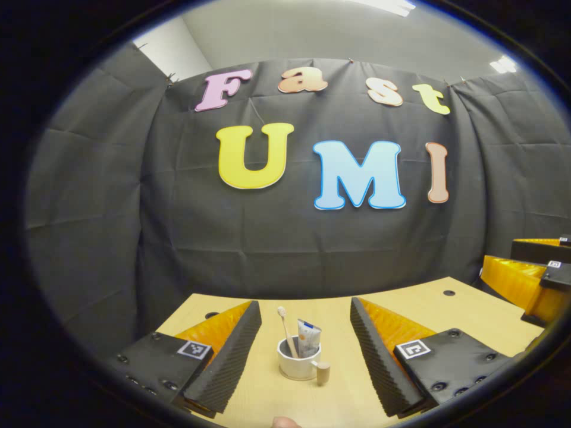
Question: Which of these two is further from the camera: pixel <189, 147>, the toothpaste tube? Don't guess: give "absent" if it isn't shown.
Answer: Pixel <189, 147>

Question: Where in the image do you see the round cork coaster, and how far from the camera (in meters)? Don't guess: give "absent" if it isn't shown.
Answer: absent

